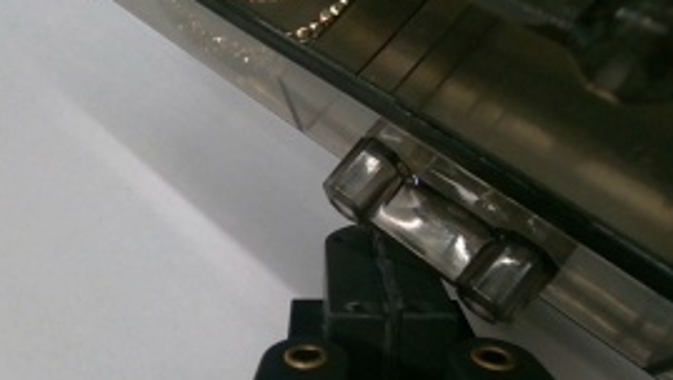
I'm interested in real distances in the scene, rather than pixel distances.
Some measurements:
The spot at (364,363) and the spot at (181,293) are 82 millimetres apart.
Looking through the camera, the spot at (228,228) is about 147 millimetres away.
Of the spot at (364,363) and the spot at (181,293), the one in front from the camera's view is the spot at (364,363).
The distance from the camera to the spot at (564,346) minus the distance to the spot at (439,263) comes out to 24 millimetres.
